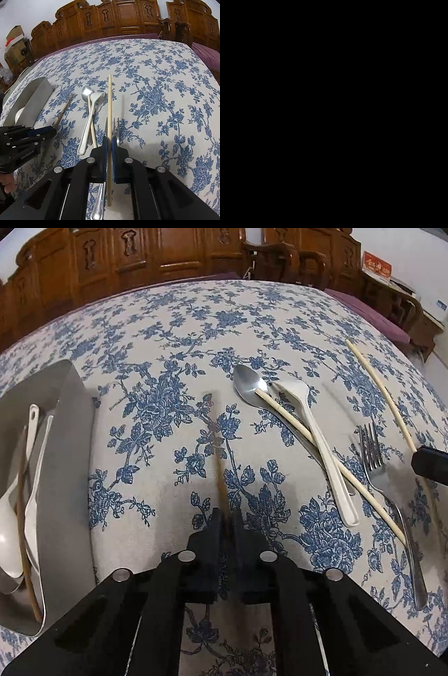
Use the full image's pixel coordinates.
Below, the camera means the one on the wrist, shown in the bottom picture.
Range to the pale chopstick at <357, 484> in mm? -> 137 mm.
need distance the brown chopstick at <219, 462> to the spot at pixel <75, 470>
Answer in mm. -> 104 mm.
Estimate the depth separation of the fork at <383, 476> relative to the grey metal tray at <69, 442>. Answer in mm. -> 26 mm.
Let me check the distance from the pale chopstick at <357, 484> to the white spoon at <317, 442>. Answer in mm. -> 46 mm.
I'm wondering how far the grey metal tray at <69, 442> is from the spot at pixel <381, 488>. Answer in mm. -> 244 mm.
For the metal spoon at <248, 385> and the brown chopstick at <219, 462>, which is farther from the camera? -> The metal spoon.
